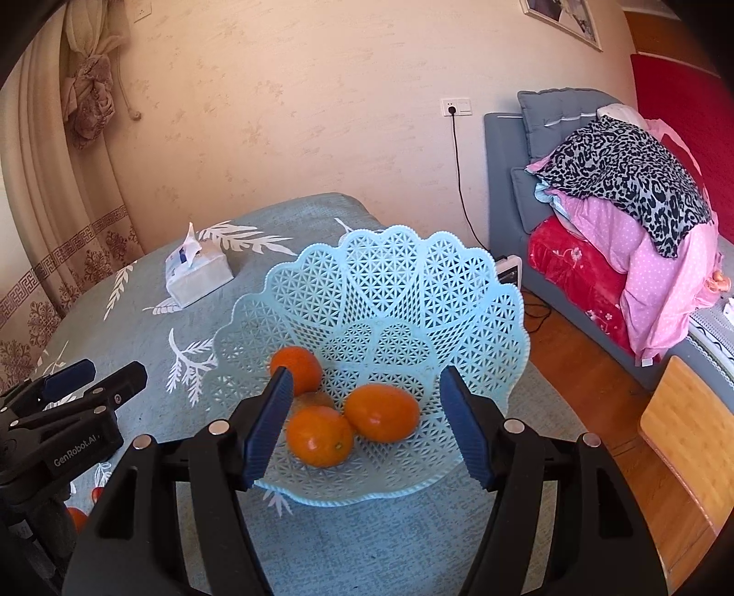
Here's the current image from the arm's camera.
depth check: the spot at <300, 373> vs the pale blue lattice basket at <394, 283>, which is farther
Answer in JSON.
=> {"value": "pale blue lattice basket at <394, 283>"}
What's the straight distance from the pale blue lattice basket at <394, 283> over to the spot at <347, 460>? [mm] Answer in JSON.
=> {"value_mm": 152}
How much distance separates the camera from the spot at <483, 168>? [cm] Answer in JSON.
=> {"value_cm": 126.8}
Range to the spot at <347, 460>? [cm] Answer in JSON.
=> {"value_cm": 14.4}
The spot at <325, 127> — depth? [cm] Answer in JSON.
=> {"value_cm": 97.7}
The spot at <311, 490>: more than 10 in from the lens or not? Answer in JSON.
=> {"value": false}
